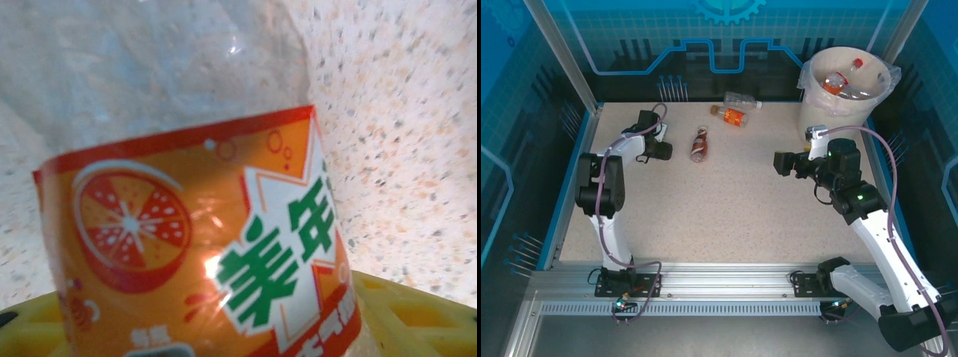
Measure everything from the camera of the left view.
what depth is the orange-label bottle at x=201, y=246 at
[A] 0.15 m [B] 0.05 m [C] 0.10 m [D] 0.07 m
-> [B]
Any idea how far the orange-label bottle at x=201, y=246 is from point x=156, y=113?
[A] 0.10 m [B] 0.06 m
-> [A]
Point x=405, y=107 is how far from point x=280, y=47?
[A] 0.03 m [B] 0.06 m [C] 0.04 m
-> [B]
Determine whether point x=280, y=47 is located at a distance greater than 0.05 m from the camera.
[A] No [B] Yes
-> [B]
